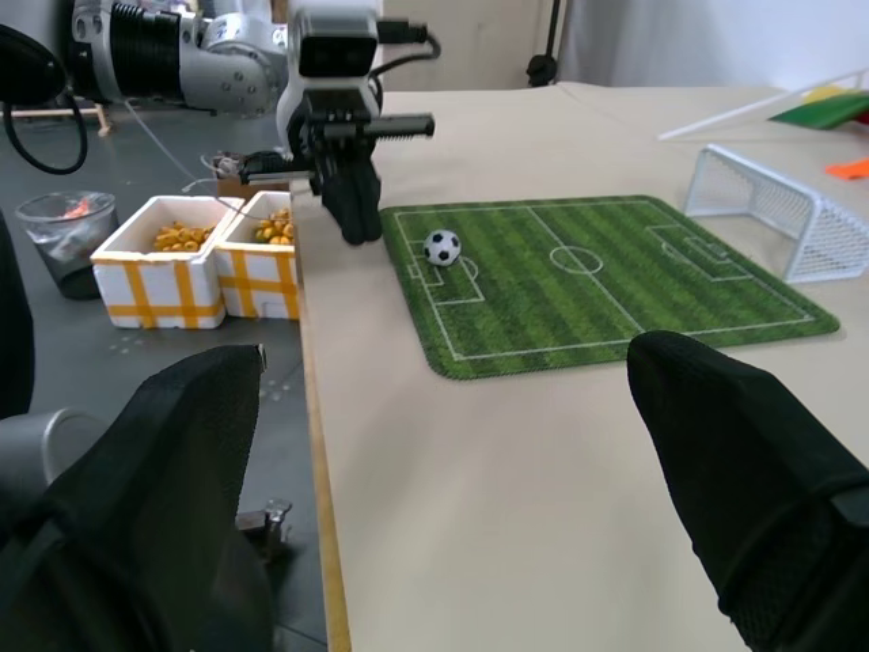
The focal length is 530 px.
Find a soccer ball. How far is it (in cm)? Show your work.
Location: (441, 247)
Endpoints: (424, 247), (460, 247)
Size in the image = 460 - 424 = 36 px
Real size ≈ 2.2 cm
Distance = focal length * real size / size in the image = 530 * 2.2 / 36 = 32.4 cm
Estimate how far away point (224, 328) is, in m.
1.498
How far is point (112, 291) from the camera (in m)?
1.396
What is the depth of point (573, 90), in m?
0.790
